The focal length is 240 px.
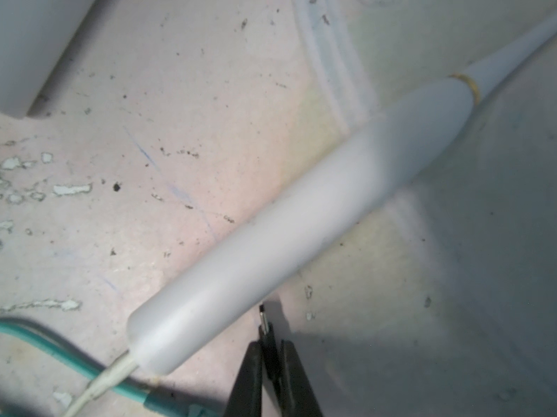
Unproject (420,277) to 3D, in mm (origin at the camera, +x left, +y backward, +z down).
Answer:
(-56, -98, 26)

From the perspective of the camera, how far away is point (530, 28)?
0.10 meters

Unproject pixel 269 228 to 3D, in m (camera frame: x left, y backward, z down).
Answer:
(0.003, -0.079, 0.006)

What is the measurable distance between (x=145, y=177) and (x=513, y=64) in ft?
0.51

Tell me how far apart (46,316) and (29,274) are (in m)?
0.02

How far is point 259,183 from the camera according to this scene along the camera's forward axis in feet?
0.32

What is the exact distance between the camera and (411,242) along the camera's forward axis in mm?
98

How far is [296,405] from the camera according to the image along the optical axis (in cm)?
6.3

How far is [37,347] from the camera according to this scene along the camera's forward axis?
0.09 m

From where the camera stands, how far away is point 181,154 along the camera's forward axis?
0.10 m

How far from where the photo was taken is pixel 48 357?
3.61 inches

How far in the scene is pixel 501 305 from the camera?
98mm

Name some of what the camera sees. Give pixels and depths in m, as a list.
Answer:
- white toothbrush (290,235): 0.079 m
- thin black plug (263,321): 0.093 m

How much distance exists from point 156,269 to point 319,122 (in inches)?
3.47

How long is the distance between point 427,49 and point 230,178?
0.09 meters
